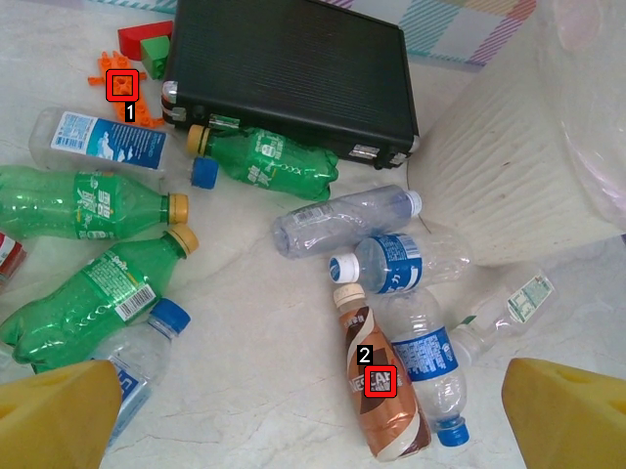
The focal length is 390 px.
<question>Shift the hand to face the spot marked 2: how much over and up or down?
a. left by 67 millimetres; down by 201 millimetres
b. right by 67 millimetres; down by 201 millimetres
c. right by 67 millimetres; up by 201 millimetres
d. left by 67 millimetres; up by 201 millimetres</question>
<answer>b.</answer>
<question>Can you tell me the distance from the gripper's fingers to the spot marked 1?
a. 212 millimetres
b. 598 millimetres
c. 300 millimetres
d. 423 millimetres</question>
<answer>d.</answer>
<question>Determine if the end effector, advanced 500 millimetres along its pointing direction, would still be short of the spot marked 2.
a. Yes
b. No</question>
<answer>b.</answer>
